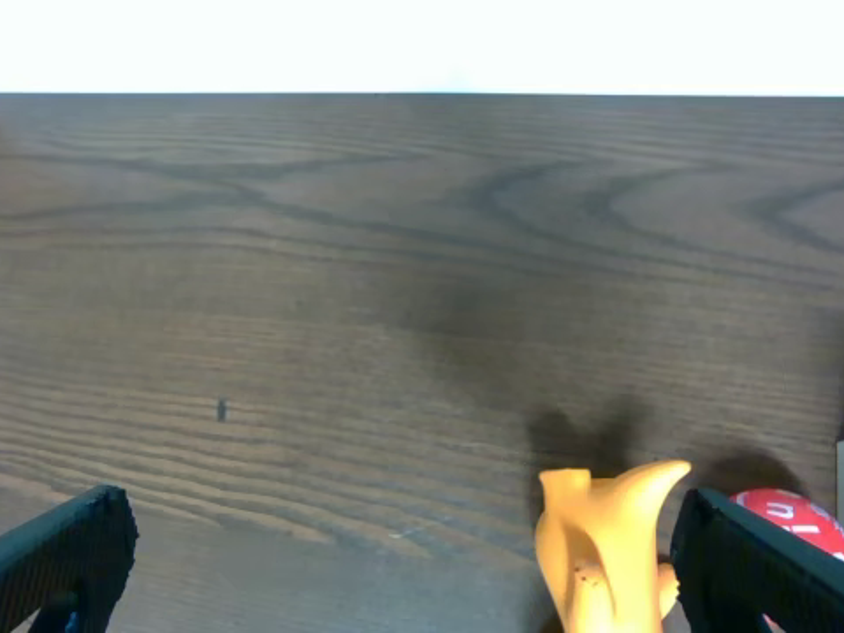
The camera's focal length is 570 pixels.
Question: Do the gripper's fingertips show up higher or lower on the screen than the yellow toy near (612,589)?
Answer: higher

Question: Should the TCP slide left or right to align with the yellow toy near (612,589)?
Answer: right

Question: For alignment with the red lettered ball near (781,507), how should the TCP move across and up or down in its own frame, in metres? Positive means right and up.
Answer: (+0.186, -0.128)

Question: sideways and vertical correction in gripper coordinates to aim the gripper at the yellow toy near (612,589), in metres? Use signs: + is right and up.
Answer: (+0.100, -0.152)

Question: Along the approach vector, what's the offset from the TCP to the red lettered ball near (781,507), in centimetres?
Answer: 13.2

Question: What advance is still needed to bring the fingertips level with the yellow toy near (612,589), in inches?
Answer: 4.2

